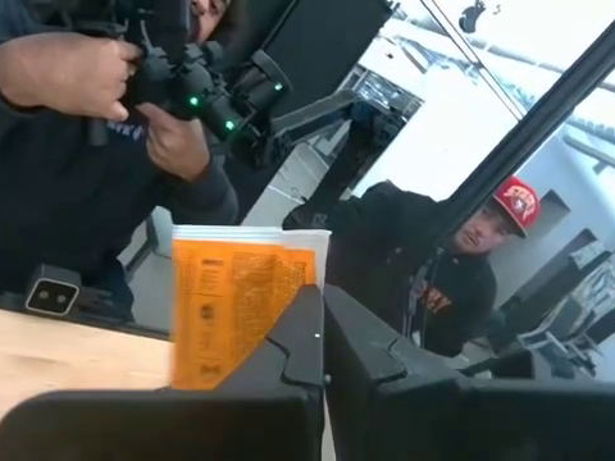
Is the spot at x=103, y=345 or is the table located at x=28, y=372 the farther one from the camera? the spot at x=103, y=345
Is the spot at x=593, y=181 or is the spot at x=374, y=382 the farther one from the camera? the spot at x=593, y=181
Is the spot at x=205, y=331 or is the spot at x=377, y=336 the farther one from the camera? the spot at x=205, y=331
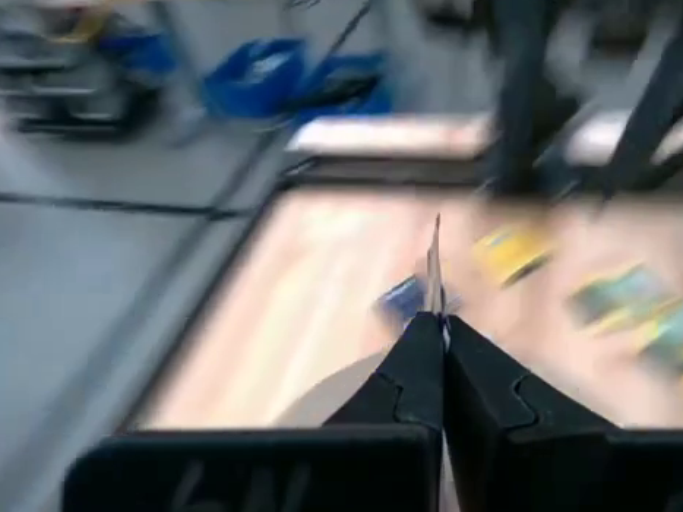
Is the spot at x=91, y=108 or is the spot at x=234, y=407 the farther one from the camera? the spot at x=91, y=108
Is the spot at x=152, y=198 or is the spot at x=141, y=107 the farther one from the camera? the spot at x=141, y=107
Is the spot at x=234, y=56 or is the spot at x=454, y=281 the farther one from the camera? the spot at x=234, y=56
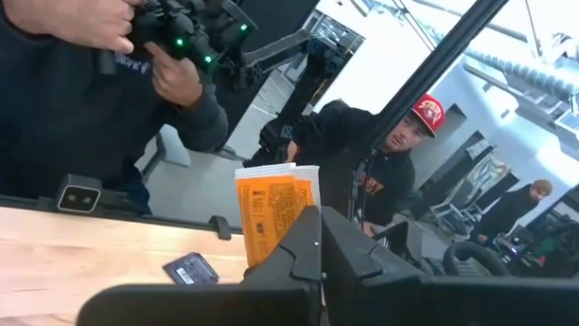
Is the spot at x=500, y=68 or is the spot at x=544, y=15 the farther one from the camera? the spot at x=500, y=68
Is the spot at x=353, y=203 or is the spot at x=555, y=152 the farther one from the camera? the spot at x=555, y=152
Is the spot at x=78, y=214 or is the spot at x=477, y=140 the farther one from the camera? the spot at x=477, y=140
